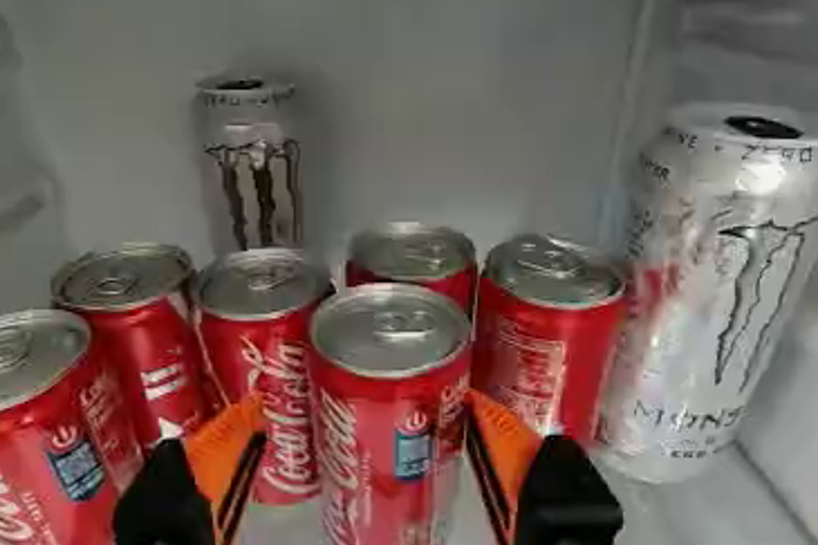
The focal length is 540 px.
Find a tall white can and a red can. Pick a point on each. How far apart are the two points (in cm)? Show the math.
Tall white can: at (724, 285), depth ≈ 18.9 cm
Red can: at (388, 465), depth ≈ 17.7 cm
Offset in the image plane ≈ 13.4 cm
Depth offset = 18.9 - 17.7 = 1.2 cm
Distance = sqrt(offset in the image plane^2 + depth offset^2) = sqrt(13.4^2 + 1.2^2) = 13.5 cm
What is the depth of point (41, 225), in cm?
33.5
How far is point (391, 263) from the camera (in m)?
0.22
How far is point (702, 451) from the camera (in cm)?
22.9
